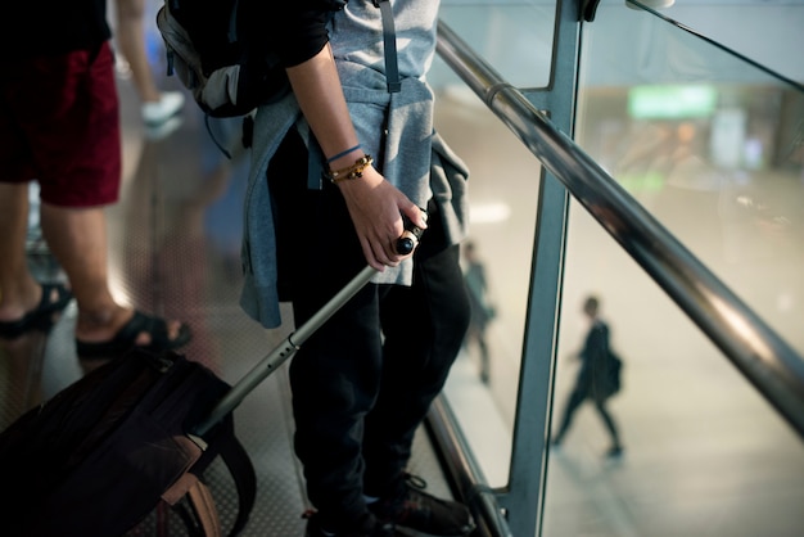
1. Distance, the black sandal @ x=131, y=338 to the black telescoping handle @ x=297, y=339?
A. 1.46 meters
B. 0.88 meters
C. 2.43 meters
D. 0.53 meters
B.
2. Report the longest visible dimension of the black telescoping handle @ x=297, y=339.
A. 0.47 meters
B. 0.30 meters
A.
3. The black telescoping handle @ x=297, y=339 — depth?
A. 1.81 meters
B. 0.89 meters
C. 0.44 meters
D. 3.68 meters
A.
